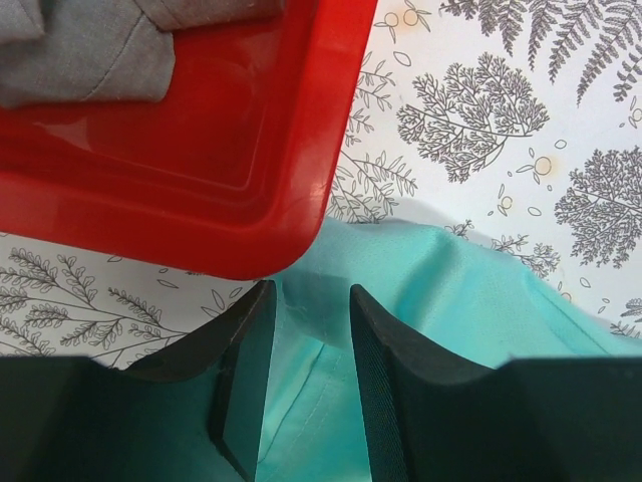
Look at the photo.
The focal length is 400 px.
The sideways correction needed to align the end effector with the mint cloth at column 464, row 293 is 0.070 meters to the right.
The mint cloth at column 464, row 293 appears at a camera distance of 0.179 meters.
